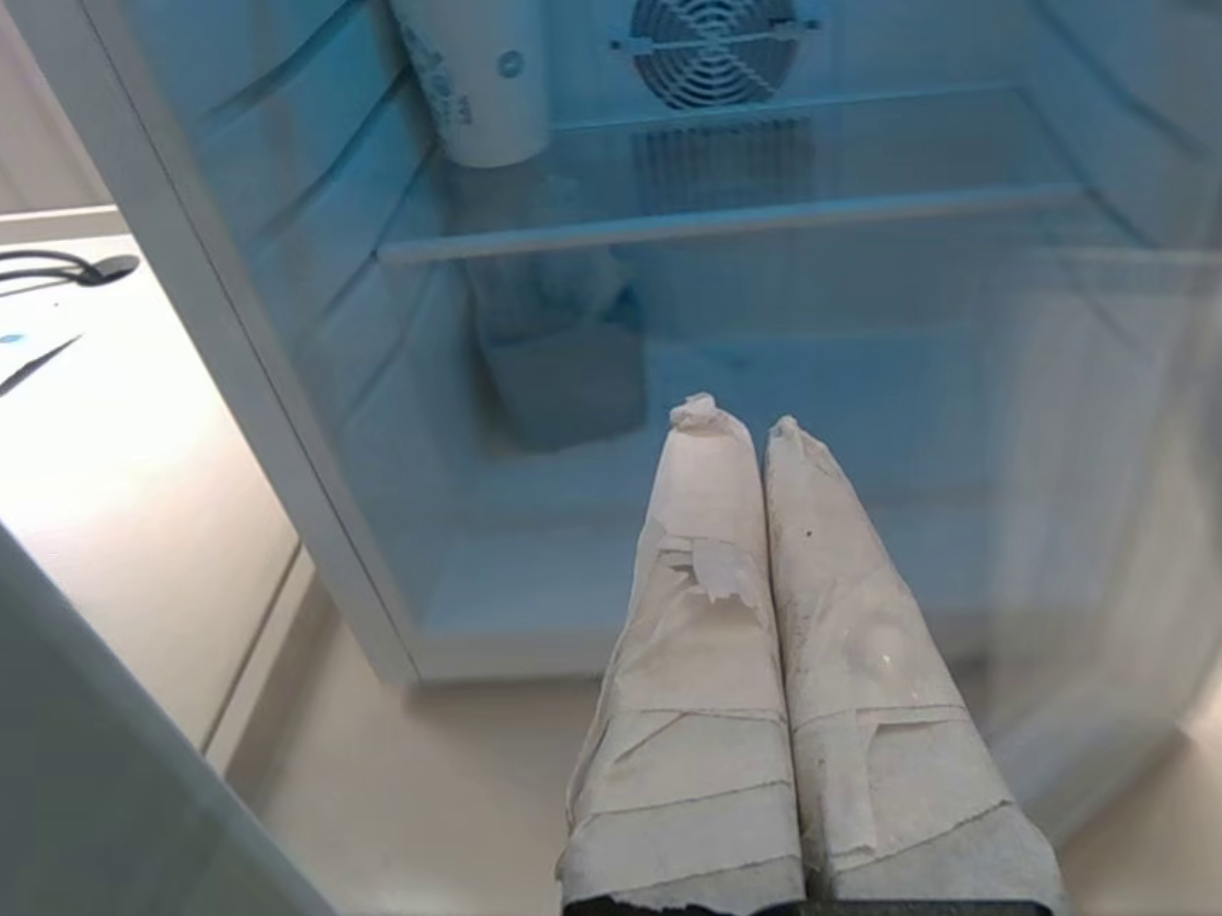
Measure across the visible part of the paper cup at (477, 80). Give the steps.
True span ≈ 5.6 cm
Edge pixels: (421, 85), (546, 76)
Span in pixels = √((546 − 421)² + (85 − 76)²) = 125 px
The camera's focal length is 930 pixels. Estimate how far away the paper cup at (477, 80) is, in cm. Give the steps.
Distance = focal length × true span ÷ span in pixels = 930 × 5.6 ÷ 125 = 41.7 cm
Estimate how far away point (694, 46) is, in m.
0.454
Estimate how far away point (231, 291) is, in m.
0.315
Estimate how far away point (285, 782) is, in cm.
45.2
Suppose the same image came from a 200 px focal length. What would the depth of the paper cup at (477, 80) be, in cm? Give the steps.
Distance = focal length × true span ÷ span in pixels = 200 × 5.6 ÷ 125 = 9.0 cm
